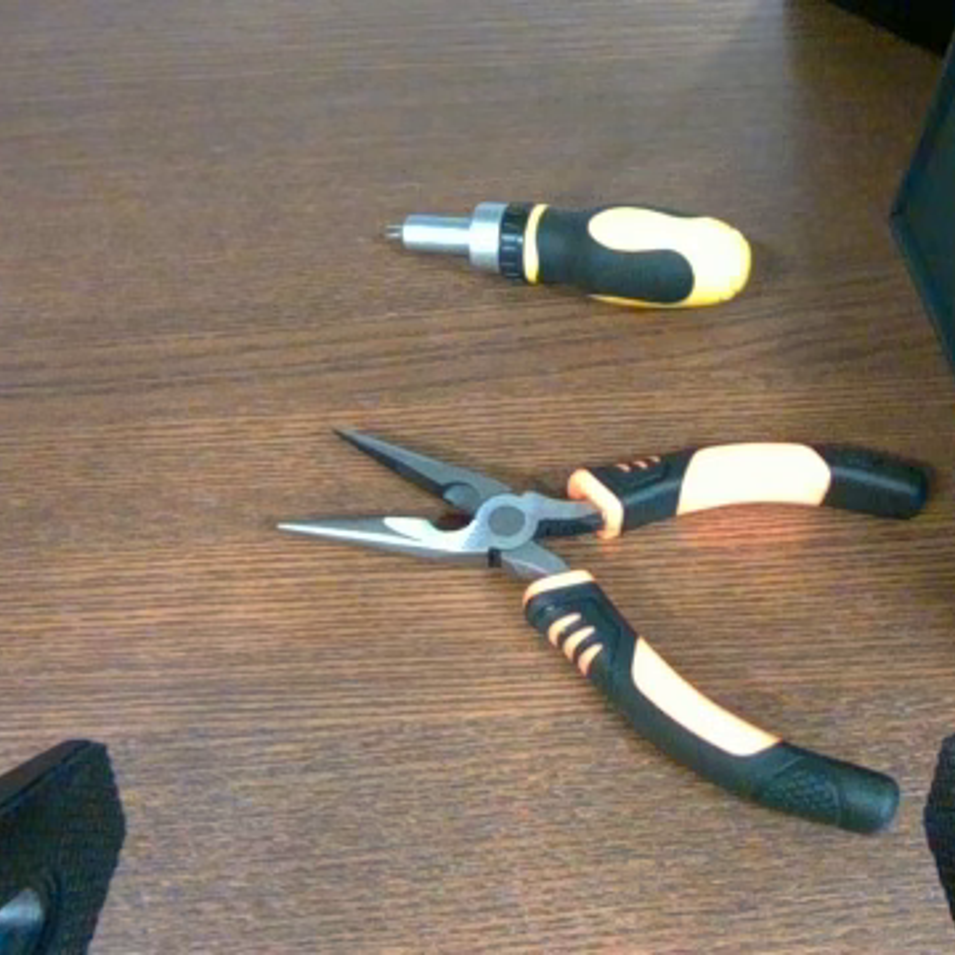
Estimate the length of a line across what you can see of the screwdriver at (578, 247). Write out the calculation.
True span: about 11.3 cm
Edge pixels: (402, 222), (749, 272)
Apparent span = sqrt((749 - 402)^2 + (272 - 222)^2) = 351 px
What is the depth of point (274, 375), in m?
0.265
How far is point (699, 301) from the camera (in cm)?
25.8
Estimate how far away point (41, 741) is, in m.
0.204
